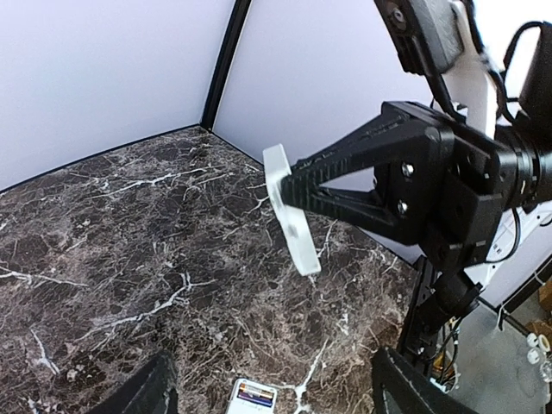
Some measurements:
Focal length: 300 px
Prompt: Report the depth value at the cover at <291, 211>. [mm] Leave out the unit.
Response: 148

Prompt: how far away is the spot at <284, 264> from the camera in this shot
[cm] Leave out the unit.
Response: 51.9

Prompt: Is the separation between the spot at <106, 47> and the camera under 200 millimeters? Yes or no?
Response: no

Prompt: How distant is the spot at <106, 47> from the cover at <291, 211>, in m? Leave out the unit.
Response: 0.562

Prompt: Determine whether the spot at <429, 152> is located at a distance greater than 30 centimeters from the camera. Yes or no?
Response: no

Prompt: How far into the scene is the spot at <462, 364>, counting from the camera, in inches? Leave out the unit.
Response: 17.5

